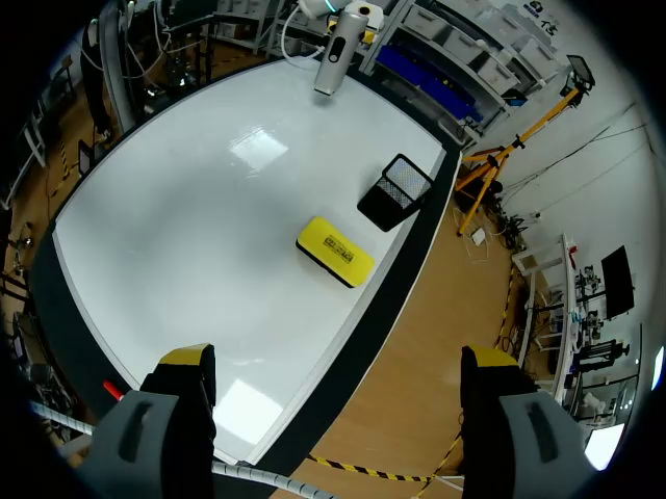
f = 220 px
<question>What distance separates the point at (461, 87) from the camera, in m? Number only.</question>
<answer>1.359</answer>
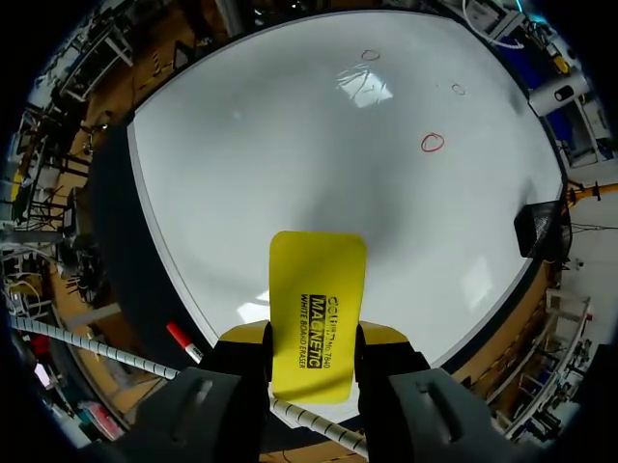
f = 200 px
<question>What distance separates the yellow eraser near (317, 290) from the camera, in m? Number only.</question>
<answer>0.100</answer>
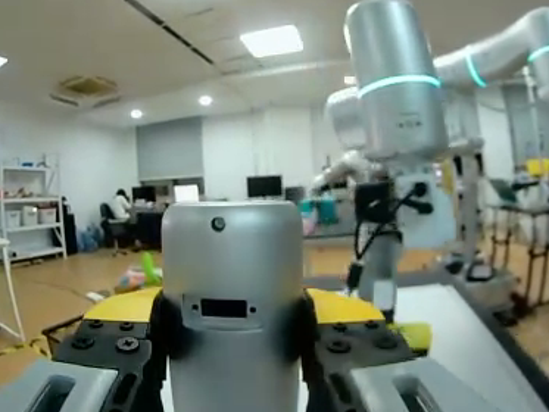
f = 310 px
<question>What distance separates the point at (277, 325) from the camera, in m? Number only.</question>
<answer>0.095</answer>
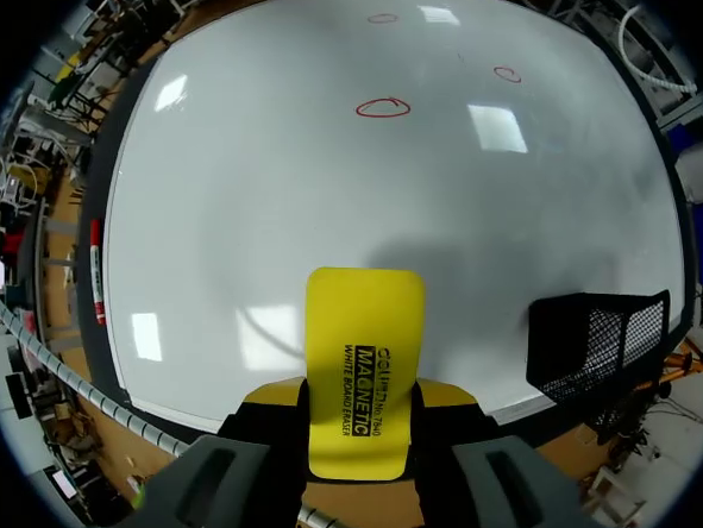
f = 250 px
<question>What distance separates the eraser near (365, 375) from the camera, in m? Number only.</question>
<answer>0.100</answer>
